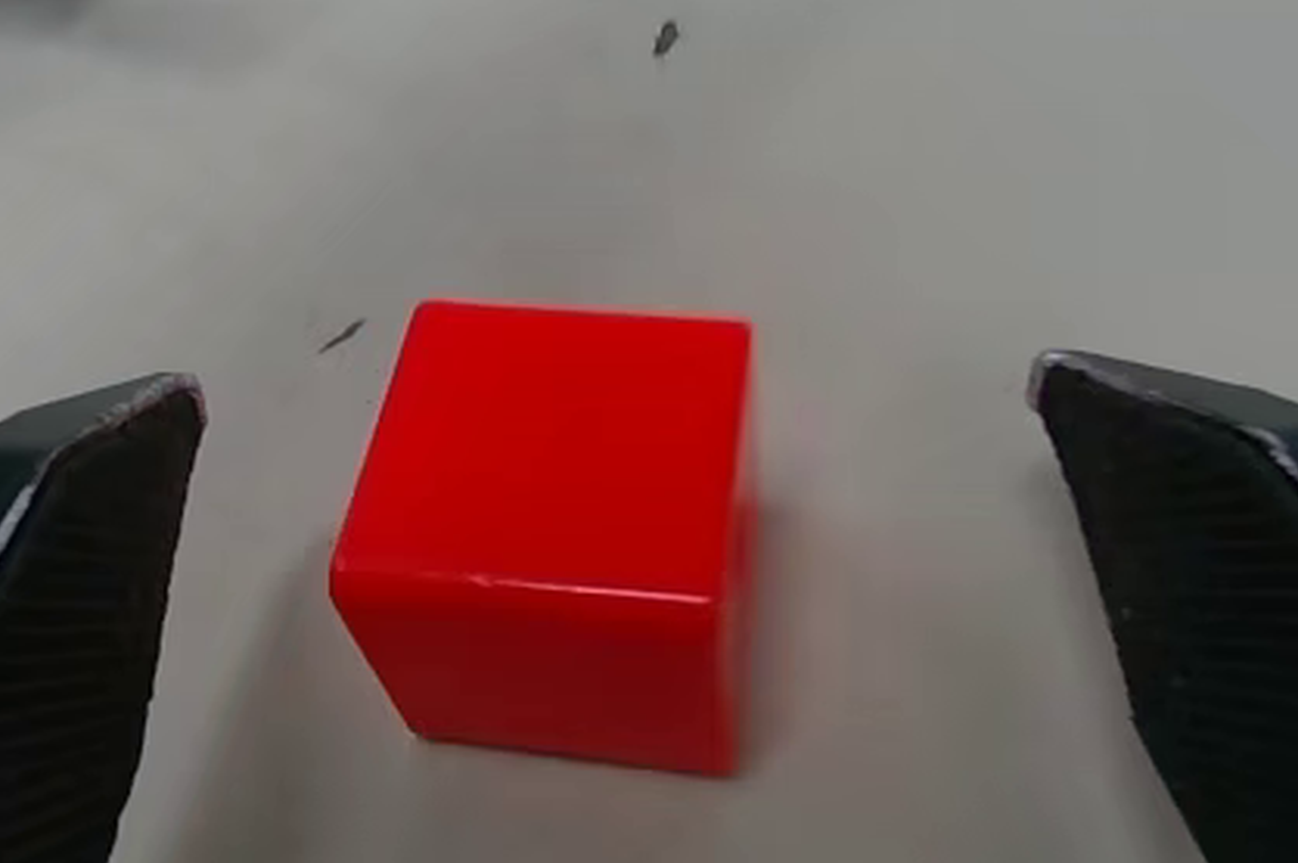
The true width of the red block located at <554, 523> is 30 mm.
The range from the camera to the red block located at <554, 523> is 90 mm.
